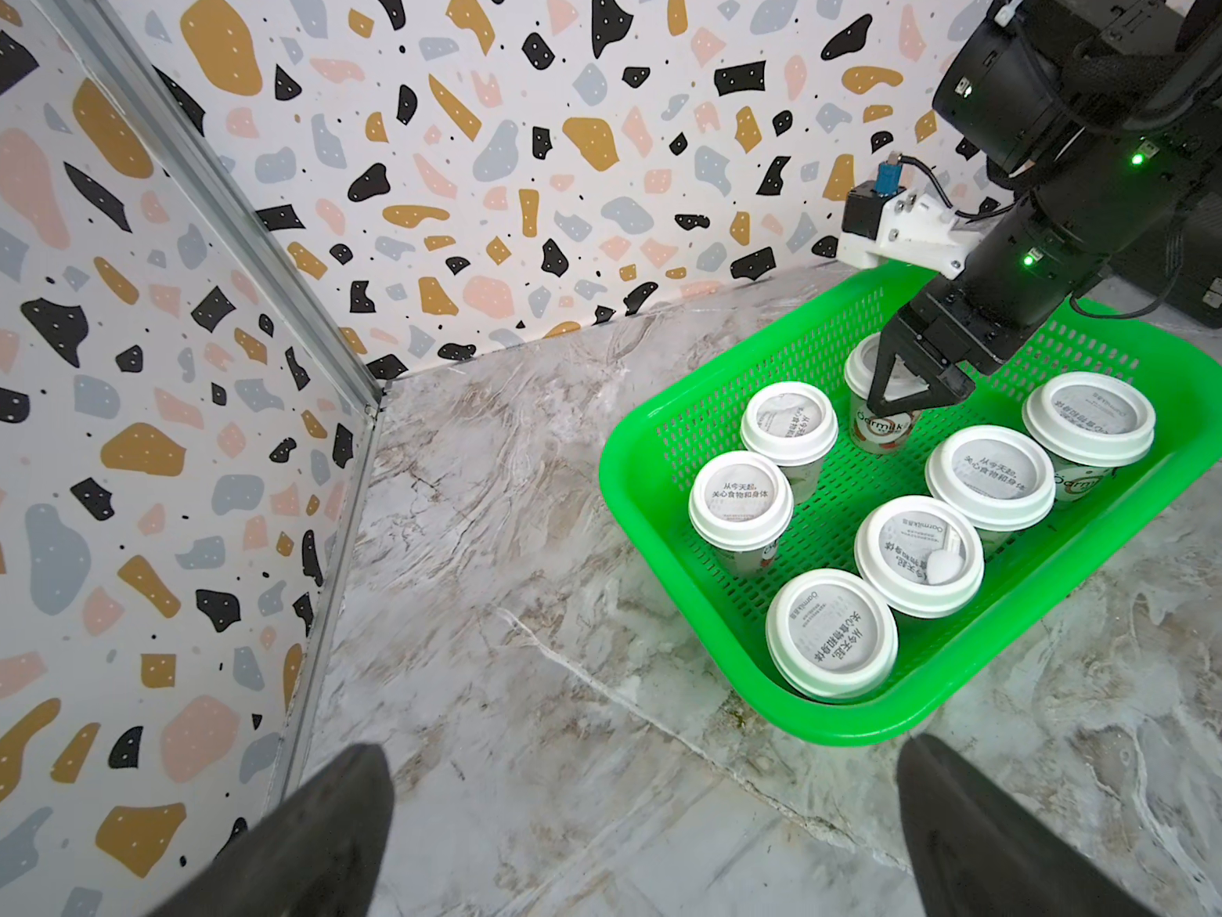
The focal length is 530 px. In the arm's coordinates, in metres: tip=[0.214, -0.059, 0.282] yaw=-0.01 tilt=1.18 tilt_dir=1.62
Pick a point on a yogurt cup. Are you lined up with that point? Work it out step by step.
Yogurt cup: pixel (788, 429)
Spot straight below the gripper: (719, 891)
Offset right in the picture ≈ 0.082 m
Offset up in the picture ≈ 0.255 m
Picture right, in the arm's axes = (cos(yaw), sin(yaw)) = (cos(-0.01), sin(-0.01)) = (1.000, -0.010)
Picture up, in the arm's axes = (-sin(yaw), cos(yaw)) = (0.010, 1.000)
Move = offset right × picture right + offset up × picture up = 0.082 × (1.000, -0.010) + 0.255 × (0.010, 1.000) = (0.085, 0.254) m
New position = tip + move = (0.214, -0.059) + (0.085, 0.254) = (0.299, 0.195) m
Length of the move = √(0.085² + 0.254²) = 0.268 m
Lined up (within 0.02 m)? 0.268 ≥ 0.02, so no
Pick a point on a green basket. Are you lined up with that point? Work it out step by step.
Green basket: pixel (679, 429)
Spot straight below the gripper: (719, 891)
Offset right in the picture ≈ -0.001 m
Offset up in the picture ≈ 0.274 m
Picture right, in the arm's axes = (cos(yaw), sin(yaw)) = (cos(-0.01), sin(-0.01)) = (1.000, -0.010)
Picture up, in the arm's axes = (-sin(yaw), cos(yaw)) = (0.010, 1.000)
Move = offset right × picture right + offset up × picture up = -0.001 × (1.000, -0.010) + 0.274 × (0.010, 1.000) = (0.002, 0.274) m
New position = tip + move = (0.214, -0.059) + (0.002, 0.274) = (0.216, 0.215) m
Length of the move = √(0.002² + 0.274²) = 0.274 m
Lined up (within 0.02 m)? 0.274 ≥ 0.02, so no
